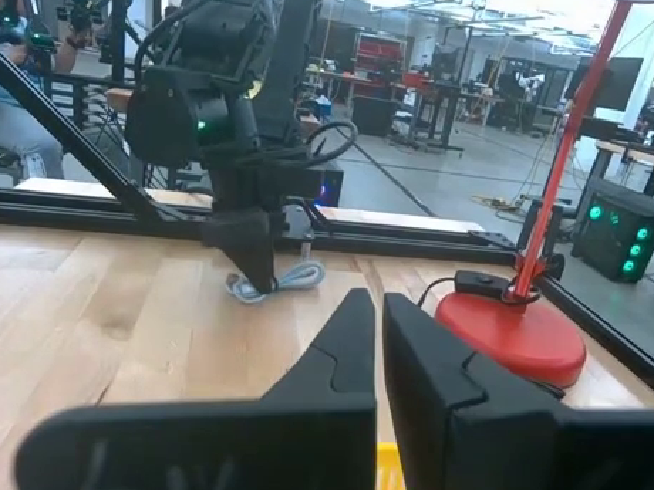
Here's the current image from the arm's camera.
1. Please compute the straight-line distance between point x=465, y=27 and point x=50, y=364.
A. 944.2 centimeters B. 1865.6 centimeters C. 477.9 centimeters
C
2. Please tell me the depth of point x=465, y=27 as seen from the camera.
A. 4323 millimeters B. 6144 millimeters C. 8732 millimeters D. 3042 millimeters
A
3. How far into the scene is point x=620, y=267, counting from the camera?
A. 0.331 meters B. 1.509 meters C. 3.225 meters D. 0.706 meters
C
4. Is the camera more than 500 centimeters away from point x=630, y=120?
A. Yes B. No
B
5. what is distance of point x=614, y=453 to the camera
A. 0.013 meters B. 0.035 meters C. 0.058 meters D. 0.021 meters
B
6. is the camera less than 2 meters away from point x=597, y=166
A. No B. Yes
A
